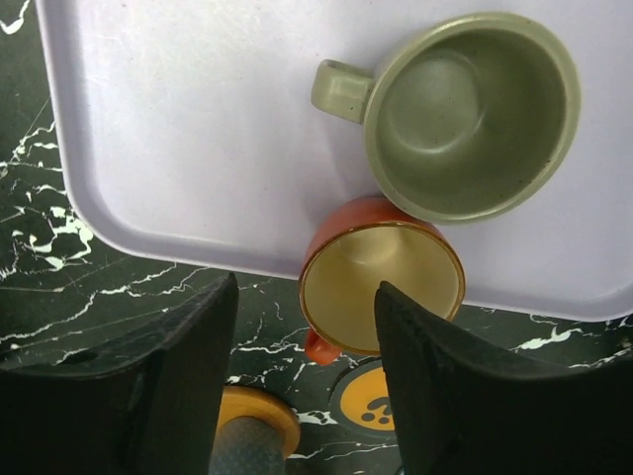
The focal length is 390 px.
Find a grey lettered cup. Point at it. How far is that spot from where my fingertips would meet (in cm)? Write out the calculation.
Where the fingertips would meet: at (304, 289), depth ≈ 14.9 cm
Grey lettered cup: at (469, 114), depth ≈ 16.1 cm
Ahead = object depth − fingertip depth = 16.1 − 14.9 = 1.2 cm
Right of the fingertips ≈ 6.9 cm
Down from the fingertips ≈ -7.1 cm
Distance = √(ahead² + right² + down²) = √(1.2² + 6.9² + (-7.1)²) = 10.0 cm
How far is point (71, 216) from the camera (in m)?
0.204
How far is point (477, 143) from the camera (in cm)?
15.7
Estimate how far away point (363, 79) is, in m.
0.121
